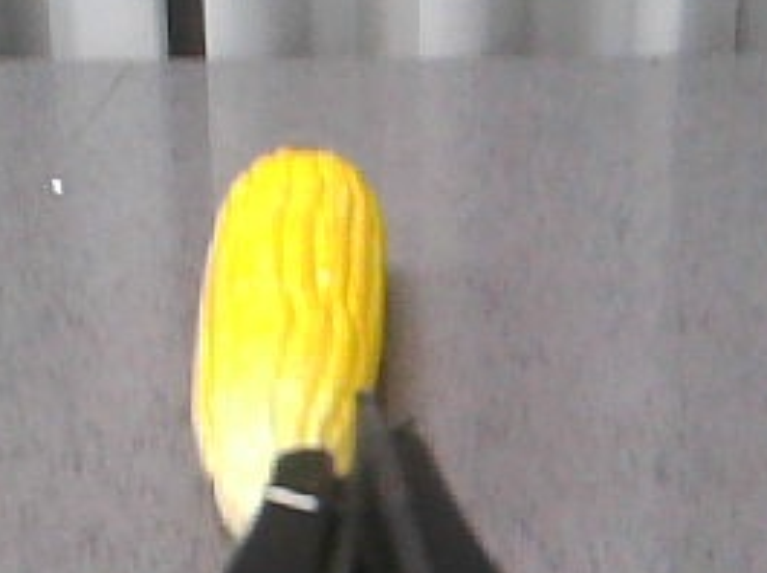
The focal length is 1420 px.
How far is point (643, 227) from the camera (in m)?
0.511
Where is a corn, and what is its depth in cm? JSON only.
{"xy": [293, 293], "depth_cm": 35.4}
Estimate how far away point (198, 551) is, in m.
0.325
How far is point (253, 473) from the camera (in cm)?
30.1
